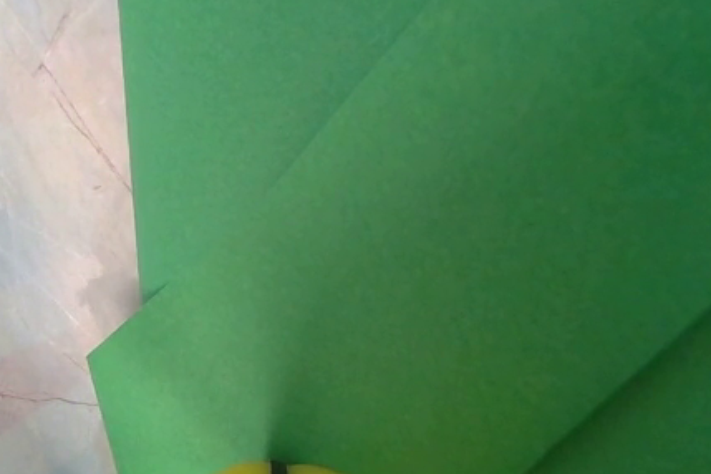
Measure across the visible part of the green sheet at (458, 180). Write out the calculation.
Actual size ≈ 3.6 cm
Edges: (356, 78), (643, 365)
Apparent size = √((643 − 356)² + (365 − 78)²) = 406 px
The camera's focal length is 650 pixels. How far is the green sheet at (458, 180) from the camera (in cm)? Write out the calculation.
Depth = focal length × actual size / apparent size = 650 × 3.6 / 406 = 5.8 cm
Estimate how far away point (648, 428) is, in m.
0.057
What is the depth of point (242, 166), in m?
0.077
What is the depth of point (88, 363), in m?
0.118
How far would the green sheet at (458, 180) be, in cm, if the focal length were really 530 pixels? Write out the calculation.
Depth = focal length × actual size / apparent size = 530 × 3.6 / 406 = 4.7 cm
